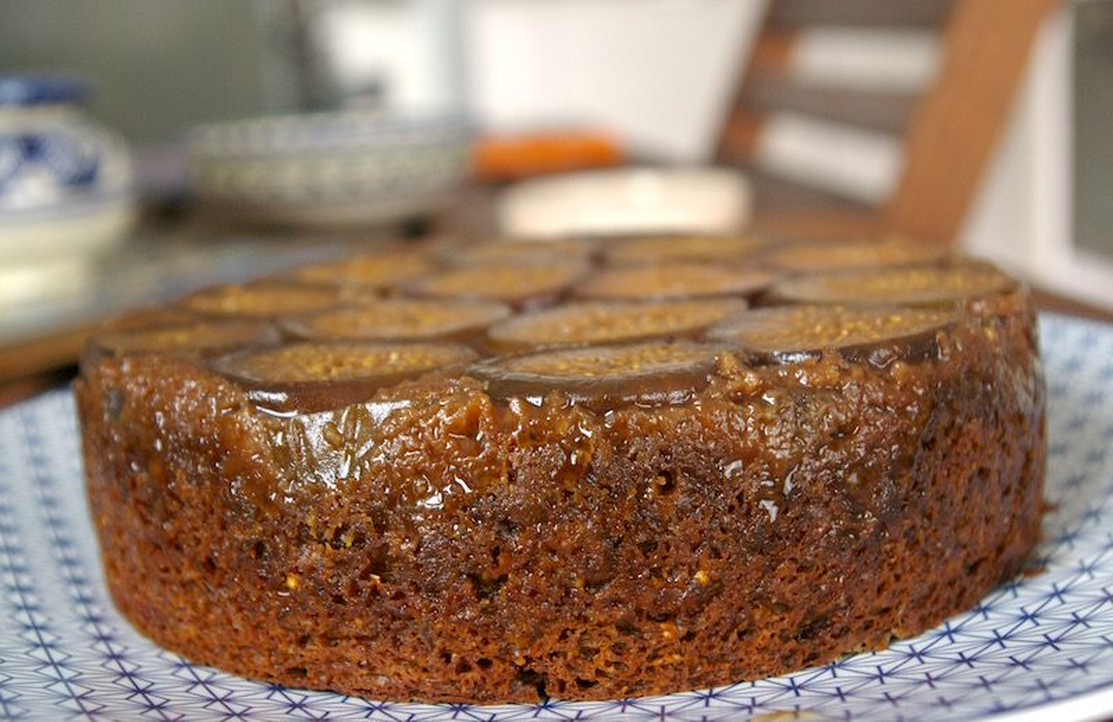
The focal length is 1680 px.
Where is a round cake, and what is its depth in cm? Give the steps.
Position in the image: (568, 459)
Edge pixels: (88, 487), (1041, 431)
Span in the image = √((1041 − 88)² + (487 − 431)²) = 955 px
Physical span ≈ 18.6 cm
Depth = focal length × physical span ÷ span in the image = 1680 × 18.6 ÷ 955 = 32.7 cm
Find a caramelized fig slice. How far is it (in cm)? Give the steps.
Position in the image: (334, 372)
Edge pixels: (214, 369), (473, 358)
Span in the image = √((473 − 214)² + (369 − 358)²) = 259 px
Physical span ≈ 5.2 cm
Depth = focal length × physical span ÷ span in the image = 1680 × 5.2 ÷ 259 = 33.7 cm
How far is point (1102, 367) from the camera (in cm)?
39.8
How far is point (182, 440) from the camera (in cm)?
33.3
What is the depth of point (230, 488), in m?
0.33
